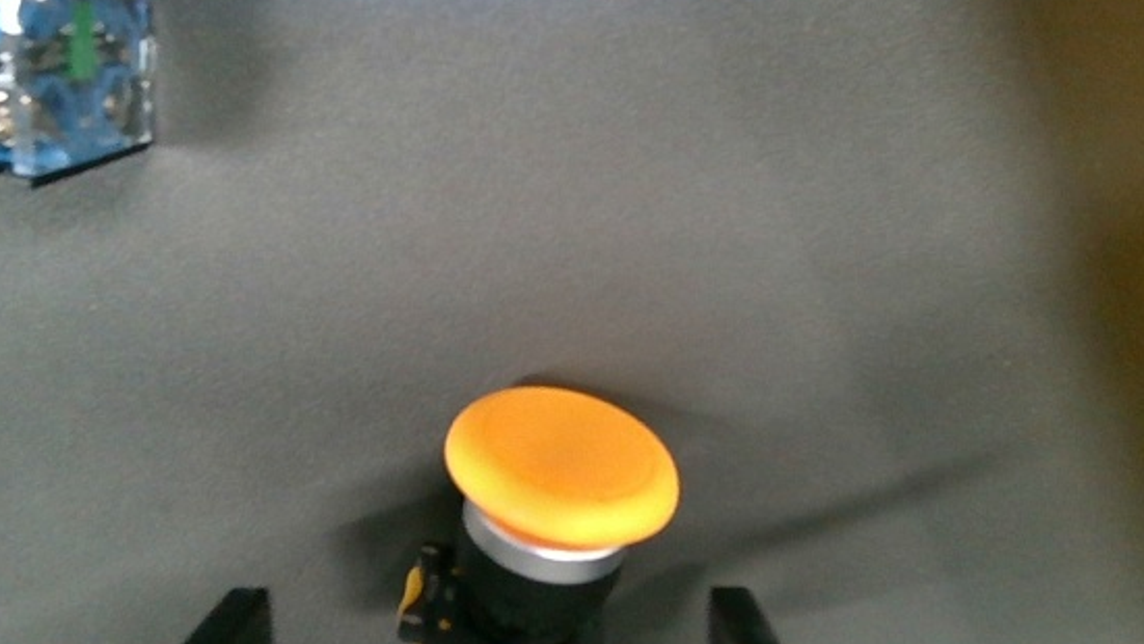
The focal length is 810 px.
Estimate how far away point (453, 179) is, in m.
0.14
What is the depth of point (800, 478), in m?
0.16
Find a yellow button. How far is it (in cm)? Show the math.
Location: (551, 460)
Edge pixels: (449, 467), (673, 467)
Apparent span = 673 - 449 = 224 px
Actual span ≈ 3.7 cm
Distance = focal length · actual span / apparent span = 810 · 3.7 / 224 = 13.4 cm
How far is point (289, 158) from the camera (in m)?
0.14
